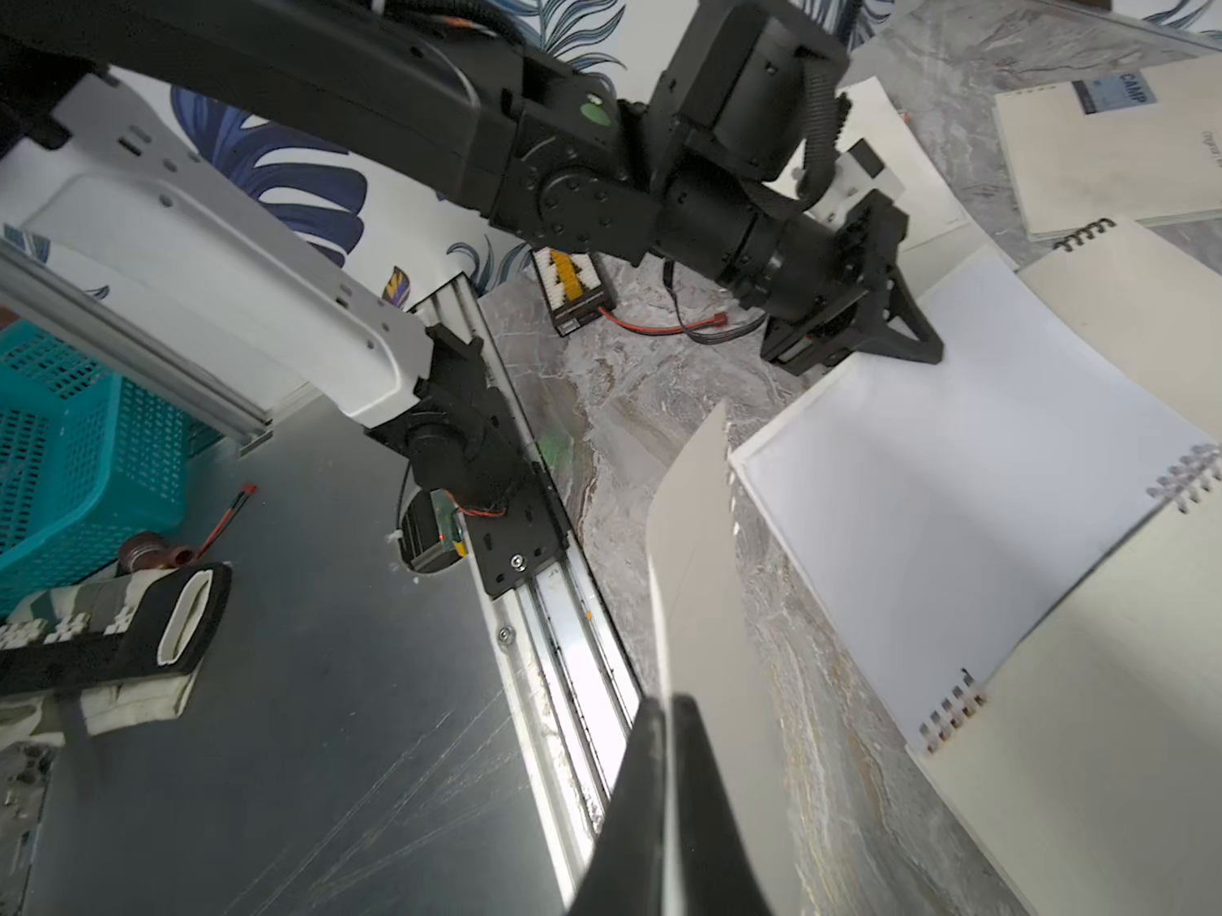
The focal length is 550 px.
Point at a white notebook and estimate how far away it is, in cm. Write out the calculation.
Pixel: (947, 485)
Edge pixels: (825, 611), (1078, 337)
Size in the image = sqrt((1078 - 825)^2 + (611 - 337)^2) = 373 px
True size: about 27.2 cm
Distance = focal length * true size / size in the image = 550 * 27.2 / 373 = 40.1 cm
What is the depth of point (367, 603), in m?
0.468
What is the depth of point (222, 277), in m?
0.259
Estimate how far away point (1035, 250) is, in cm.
46.7
